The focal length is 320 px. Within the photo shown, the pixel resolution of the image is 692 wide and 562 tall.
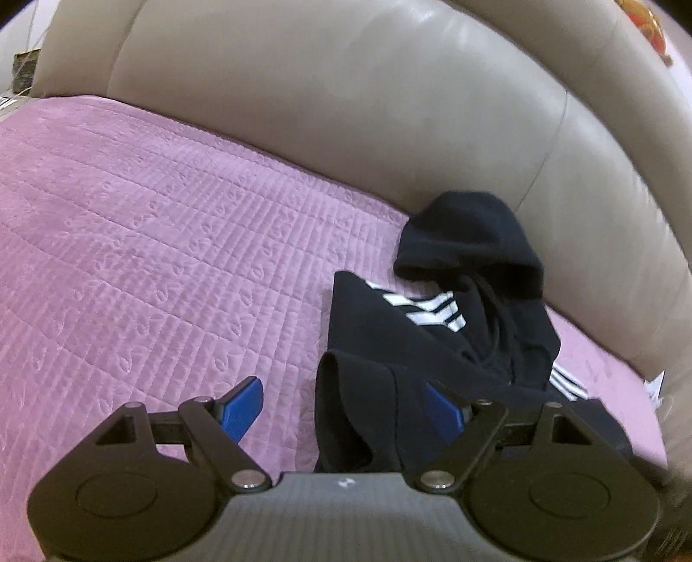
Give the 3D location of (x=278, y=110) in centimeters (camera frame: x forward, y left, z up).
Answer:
(38.0, 9.0, 26.7)

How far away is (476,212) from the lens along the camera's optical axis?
0.354 metres

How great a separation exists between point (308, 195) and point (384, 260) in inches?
5.17

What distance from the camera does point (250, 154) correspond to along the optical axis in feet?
1.349

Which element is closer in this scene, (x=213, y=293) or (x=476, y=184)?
(x=213, y=293)

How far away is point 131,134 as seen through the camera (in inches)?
13.15

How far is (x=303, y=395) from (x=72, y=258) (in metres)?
0.236

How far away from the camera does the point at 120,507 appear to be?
0.144 feet

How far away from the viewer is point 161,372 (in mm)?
201

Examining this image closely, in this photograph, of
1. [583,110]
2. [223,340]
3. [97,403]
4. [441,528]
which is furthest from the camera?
[583,110]

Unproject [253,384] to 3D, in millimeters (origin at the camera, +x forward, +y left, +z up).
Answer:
(123, 36, -30)

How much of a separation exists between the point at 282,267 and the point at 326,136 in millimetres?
215

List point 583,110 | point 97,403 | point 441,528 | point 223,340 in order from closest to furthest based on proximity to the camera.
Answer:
1. point 441,528
2. point 97,403
3. point 223,340
4. point 583,110

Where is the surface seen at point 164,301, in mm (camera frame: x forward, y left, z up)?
(234, 145, 5)

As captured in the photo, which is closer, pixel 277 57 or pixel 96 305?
pixel 96 305

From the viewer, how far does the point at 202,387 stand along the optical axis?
209 mm

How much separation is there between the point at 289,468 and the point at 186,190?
0.998 ft

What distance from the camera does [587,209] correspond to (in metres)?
0.422

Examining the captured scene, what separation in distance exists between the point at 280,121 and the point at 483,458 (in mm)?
452

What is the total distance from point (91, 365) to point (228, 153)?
0.335 meters

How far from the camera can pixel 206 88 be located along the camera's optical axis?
0.357 metres

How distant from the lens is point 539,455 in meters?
0.062

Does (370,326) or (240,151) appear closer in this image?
(370,326)
